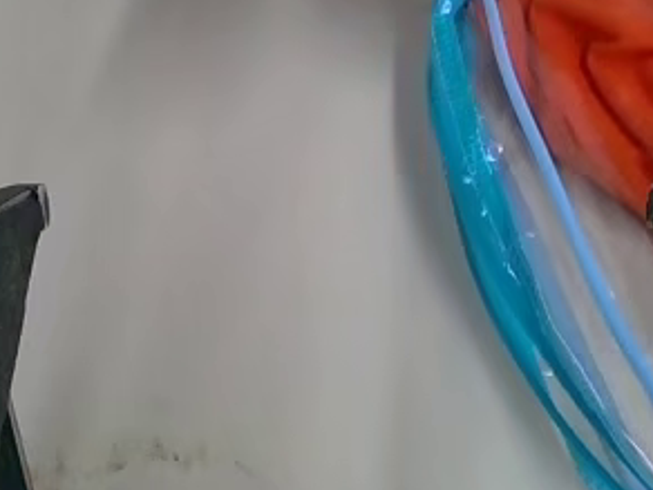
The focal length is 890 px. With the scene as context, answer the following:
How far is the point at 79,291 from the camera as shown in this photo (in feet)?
0.84

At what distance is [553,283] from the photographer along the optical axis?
0.770 ft

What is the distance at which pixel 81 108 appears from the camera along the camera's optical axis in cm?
30.6

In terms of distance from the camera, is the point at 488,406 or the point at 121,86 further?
the point at 121,86

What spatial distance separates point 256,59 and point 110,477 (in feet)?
0.49

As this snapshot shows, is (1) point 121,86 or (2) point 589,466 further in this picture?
(1) point 121,86

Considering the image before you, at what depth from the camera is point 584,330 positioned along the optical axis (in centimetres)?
22.6

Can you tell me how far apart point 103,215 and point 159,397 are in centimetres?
6.7

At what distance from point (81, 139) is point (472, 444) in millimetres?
164

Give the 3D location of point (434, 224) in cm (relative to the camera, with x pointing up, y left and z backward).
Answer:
(0.6, -3.0, -25.1)

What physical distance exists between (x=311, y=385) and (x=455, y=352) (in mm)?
37

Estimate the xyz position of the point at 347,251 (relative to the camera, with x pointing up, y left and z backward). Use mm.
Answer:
(-1, -6, -251)

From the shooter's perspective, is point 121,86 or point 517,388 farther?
point 121,86

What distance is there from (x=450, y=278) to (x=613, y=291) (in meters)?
0.04

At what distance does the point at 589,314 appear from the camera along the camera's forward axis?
0.23 metres

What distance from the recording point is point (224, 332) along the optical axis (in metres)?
0.24

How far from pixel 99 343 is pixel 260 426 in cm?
5.3

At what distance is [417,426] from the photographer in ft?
0.72

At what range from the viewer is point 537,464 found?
0.21 metres

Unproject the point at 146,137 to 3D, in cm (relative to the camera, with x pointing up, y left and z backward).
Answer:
(3.6, 6.0, -29.2)

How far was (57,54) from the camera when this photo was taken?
32.6cm
